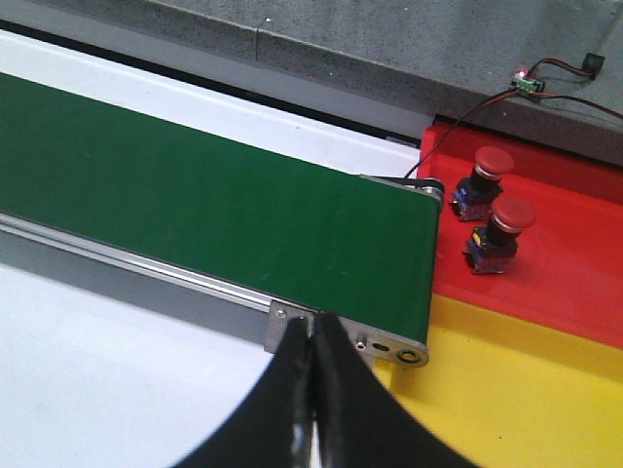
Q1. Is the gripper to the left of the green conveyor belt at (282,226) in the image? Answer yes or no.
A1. No

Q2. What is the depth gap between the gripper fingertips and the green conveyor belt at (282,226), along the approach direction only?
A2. ~255 mm

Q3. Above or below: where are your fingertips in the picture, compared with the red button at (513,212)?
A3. Below

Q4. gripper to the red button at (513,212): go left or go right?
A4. Right

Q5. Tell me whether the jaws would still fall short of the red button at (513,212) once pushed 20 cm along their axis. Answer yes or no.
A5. Yes

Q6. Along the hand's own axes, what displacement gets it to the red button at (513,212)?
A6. 171 mm to the right, 66 mm down, 296 mm forward

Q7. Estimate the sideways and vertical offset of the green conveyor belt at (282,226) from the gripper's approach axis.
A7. 25 mm to the left, 64 mm down

